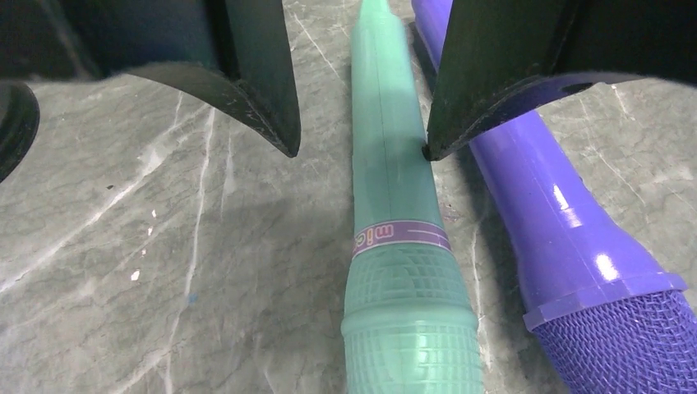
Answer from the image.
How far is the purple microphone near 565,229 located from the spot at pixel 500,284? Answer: Just about 0.04 m.
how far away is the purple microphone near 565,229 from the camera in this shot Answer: About 0.12 m.
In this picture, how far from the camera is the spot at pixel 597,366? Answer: Somewhere near 0.10 m.
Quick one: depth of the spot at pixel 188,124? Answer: The camera is 0.19 m from the spot at pixel 188,124.
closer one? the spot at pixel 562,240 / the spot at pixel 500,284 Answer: The spot at pixel 562,240 is nearer.
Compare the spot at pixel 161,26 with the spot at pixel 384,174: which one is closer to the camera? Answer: The spot at pixel 161,26 is closest.
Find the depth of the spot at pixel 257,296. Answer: It's roughly 0.15 m from the lens.
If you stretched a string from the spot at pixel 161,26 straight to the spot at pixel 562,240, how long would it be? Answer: It's about 0.13 m.
